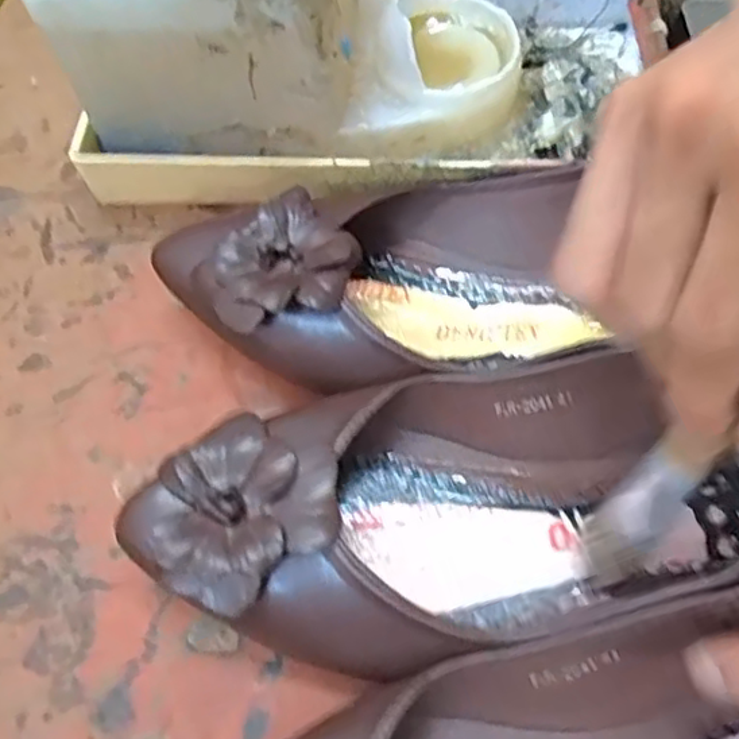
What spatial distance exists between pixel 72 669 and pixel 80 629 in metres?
0.013

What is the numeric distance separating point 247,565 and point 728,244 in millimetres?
180

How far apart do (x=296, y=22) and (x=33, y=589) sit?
9.27 inches

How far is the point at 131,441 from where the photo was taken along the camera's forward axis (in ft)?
1.098

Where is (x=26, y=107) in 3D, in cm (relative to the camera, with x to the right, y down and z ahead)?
(-18.3, -14.5, 42.0)

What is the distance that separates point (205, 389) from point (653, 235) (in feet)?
0.697

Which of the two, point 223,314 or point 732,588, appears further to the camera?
point 223,314

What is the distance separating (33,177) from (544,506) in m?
0.295

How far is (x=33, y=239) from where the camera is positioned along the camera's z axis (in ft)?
1.257

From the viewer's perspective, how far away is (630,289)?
0.644 ft

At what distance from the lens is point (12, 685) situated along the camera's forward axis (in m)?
0.302

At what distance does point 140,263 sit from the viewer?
37.1 centimetres

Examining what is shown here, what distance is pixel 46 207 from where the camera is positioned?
387mm

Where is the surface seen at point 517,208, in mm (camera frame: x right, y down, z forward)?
(66, -74, 334)

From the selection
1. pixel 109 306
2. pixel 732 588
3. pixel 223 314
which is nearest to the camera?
pixel 732 588

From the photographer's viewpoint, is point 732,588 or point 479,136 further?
point 479,136

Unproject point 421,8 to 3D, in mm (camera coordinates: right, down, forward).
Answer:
(27, -185, 373)

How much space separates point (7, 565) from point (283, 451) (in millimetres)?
121

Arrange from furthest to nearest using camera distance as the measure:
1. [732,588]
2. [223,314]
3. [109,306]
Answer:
1. [109,306]
2. [223,314]
3. [732,588]

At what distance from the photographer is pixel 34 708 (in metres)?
0.299

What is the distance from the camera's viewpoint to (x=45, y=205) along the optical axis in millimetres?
388

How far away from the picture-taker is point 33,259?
37.9 centimetres
